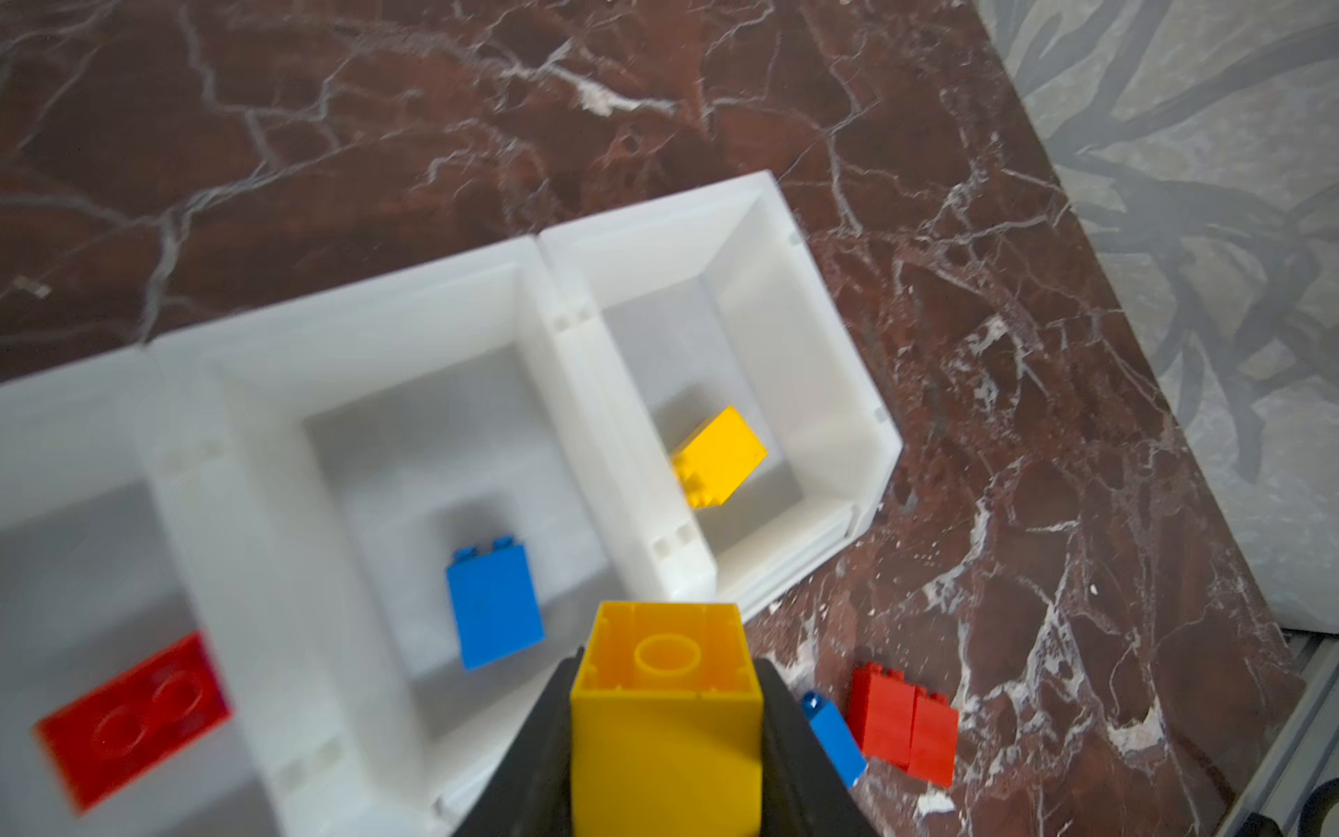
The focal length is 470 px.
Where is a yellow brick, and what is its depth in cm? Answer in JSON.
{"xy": [667, 695], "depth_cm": 8.0}
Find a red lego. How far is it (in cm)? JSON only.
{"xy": [936, 716], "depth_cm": 26.9}
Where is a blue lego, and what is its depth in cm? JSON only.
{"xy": [499, 626], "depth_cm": 18.9}
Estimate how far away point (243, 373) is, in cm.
15.3
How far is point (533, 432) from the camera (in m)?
0.241
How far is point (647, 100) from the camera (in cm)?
31.4
